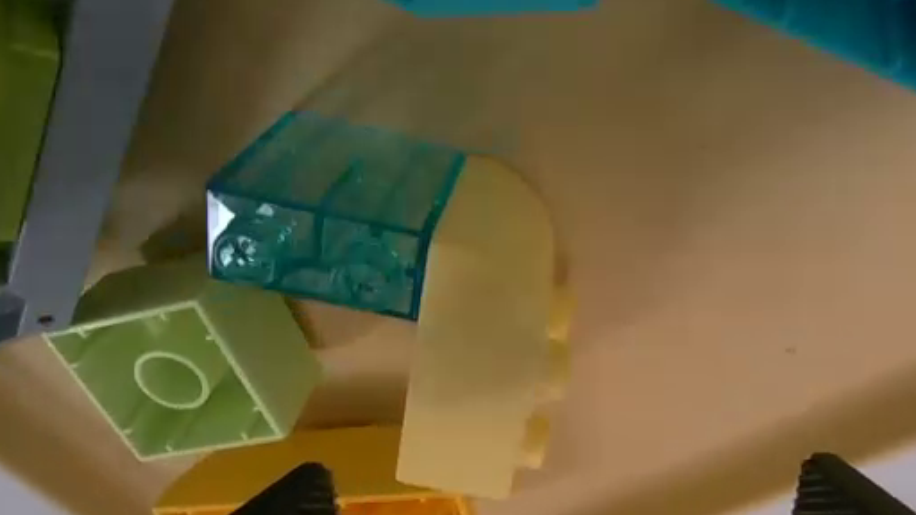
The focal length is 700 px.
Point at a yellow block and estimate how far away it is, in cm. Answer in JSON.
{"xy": [491, 356], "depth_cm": 10.3}
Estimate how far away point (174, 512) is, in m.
0.14
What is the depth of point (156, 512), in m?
0.14
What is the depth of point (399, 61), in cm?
11.5
